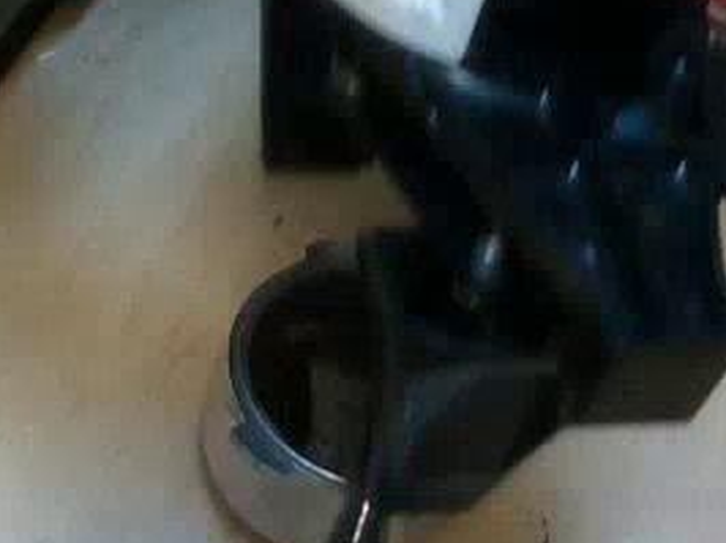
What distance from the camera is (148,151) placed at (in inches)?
16.38

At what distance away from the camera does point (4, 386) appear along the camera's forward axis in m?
0.381

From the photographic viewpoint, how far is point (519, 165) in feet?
0.747

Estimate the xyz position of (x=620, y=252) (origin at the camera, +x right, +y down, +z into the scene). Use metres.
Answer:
(0.035, -0.003, 0.224)

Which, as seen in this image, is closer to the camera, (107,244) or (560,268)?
(560,268)

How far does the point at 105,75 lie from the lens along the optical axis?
1.407ft

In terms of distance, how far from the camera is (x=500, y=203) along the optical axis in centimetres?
22.8

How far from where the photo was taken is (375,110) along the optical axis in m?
0.254

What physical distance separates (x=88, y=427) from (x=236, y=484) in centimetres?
5.1

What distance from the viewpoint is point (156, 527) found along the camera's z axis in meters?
0.362

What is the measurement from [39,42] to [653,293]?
253 millimetres

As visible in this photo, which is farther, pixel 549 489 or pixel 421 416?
pixel 549 489

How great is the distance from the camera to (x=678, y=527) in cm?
36.2

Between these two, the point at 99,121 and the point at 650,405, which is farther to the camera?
the point at 99,121

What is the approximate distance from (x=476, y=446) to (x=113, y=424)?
134 mm

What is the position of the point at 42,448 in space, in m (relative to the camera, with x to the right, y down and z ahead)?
(-0.073, 0.040, 0.372)

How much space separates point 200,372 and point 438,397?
0.458 feet

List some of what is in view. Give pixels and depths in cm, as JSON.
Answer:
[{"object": "metal holder", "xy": [257, 462], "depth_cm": 32.9}]
